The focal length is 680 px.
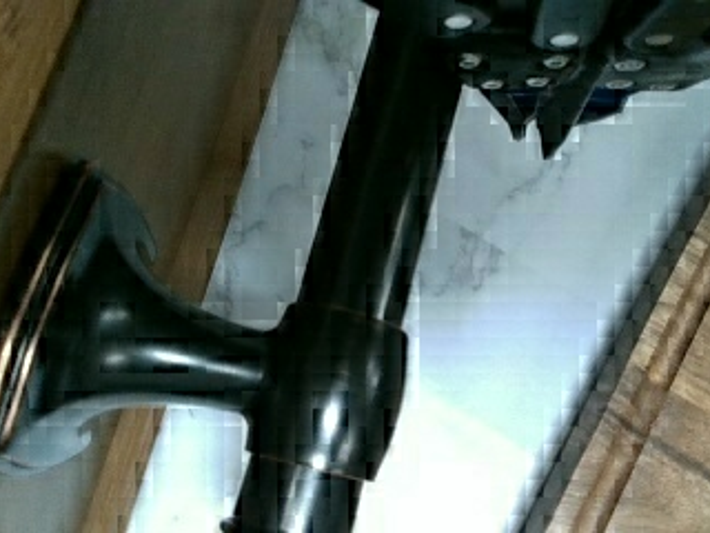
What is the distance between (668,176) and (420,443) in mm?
121

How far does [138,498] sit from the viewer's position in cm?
19.3

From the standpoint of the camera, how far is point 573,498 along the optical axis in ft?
0.613

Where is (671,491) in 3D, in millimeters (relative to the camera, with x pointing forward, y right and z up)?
(189, 89, -64)

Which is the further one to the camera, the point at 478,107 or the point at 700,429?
the point at 478,107

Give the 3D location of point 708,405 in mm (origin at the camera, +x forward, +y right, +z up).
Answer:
(195, 104, -41)

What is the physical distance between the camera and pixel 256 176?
0.204m

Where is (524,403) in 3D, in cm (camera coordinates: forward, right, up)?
(20.5, 5.1, -4.1)

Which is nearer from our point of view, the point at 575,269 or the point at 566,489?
the point at 566,489

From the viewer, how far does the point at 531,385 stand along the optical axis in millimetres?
206

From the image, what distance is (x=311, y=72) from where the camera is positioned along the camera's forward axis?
8.35 inches

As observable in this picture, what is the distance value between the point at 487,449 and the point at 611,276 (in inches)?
2.68

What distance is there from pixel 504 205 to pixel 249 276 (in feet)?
0.279

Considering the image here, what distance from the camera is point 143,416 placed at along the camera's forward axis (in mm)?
186

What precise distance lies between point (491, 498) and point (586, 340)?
5.6 cm

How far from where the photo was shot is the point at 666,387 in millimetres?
196

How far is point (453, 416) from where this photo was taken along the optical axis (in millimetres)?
203

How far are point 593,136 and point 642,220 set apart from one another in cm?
3.3

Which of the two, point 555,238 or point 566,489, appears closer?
point 566,489

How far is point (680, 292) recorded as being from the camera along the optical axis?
0.664ft

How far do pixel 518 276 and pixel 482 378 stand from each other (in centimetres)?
3.5
